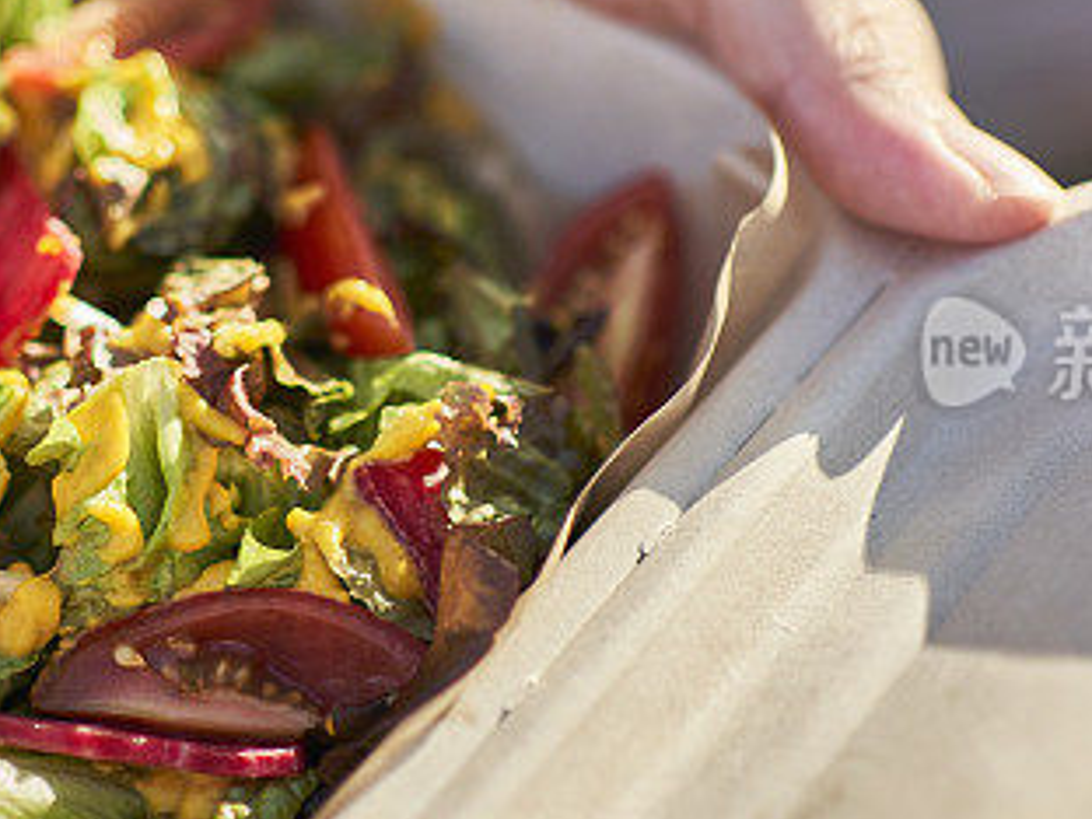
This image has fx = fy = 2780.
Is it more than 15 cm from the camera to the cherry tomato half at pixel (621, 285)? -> yes
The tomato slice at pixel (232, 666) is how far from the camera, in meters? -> Approximately 0.332 m.
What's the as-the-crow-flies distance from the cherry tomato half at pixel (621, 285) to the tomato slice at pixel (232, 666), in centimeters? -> I'd say 8.3 cm.
